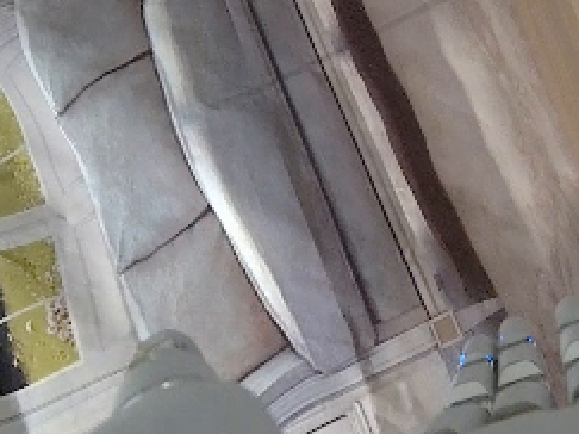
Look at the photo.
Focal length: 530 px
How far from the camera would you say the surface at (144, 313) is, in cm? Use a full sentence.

The distance from the camera to the surface at (144, 313) is 64.4cm.

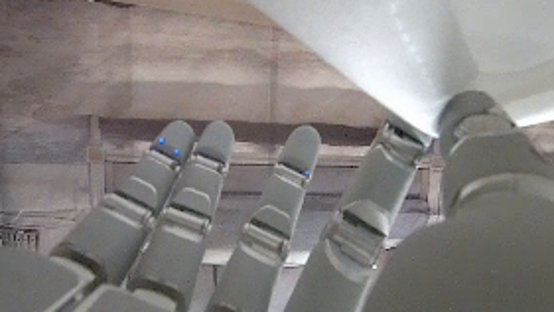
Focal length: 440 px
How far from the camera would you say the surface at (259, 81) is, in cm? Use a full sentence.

The distance from the camera to the surface at (259, 81) is 77.2cm.

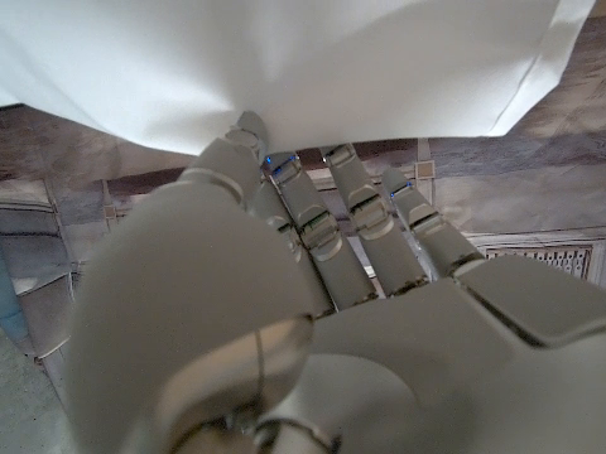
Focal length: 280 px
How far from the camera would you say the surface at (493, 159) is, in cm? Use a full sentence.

The distance from the camera to the surface at (493, 159) is 40.6cm.

